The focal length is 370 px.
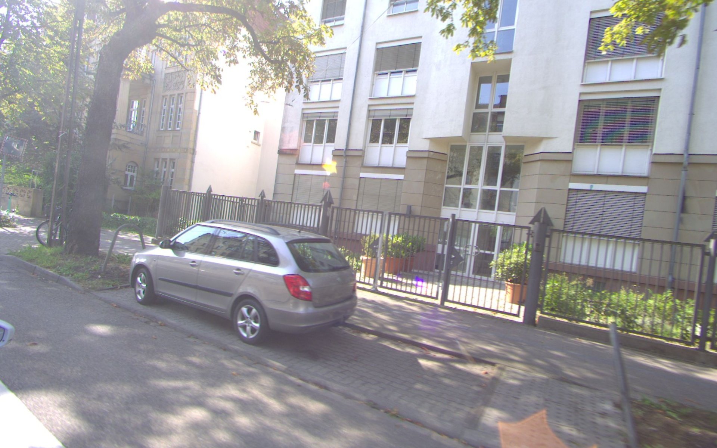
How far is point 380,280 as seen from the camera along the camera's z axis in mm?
11109

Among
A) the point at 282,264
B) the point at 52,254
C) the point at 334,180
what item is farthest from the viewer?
the point at 334,180

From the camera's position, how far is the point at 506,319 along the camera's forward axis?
25.7 ft

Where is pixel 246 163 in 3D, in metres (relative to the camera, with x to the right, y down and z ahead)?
(-8.21, -4.90, 26.67)

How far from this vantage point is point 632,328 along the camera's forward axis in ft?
24.2

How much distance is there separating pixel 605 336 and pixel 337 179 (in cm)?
1247

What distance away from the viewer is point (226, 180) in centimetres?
2530

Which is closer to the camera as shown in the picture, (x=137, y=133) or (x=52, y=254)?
(x=52, y=254)

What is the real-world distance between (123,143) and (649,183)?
25740 mm

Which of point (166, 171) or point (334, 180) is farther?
point (166, 171)

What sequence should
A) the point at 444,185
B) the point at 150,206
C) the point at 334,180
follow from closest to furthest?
1. the point at 444,185
2. the point at 334,180
3. the point at 150,206

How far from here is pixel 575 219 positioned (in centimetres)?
1242

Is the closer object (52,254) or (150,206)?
(52,254)

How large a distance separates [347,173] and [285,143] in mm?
4116

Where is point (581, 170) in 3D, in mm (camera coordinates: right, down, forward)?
(7541, -2071, 12552)

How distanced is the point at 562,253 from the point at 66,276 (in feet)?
44.5

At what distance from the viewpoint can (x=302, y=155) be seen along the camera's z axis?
18435 millimetres

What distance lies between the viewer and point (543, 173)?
1294 centimetres

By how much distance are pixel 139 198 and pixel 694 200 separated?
2561 centimetres

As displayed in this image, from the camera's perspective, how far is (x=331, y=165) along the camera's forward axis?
56.6 ft

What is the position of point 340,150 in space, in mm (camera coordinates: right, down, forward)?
(-907, -3720, 17038)

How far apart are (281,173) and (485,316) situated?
44.4 ft

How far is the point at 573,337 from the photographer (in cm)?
692
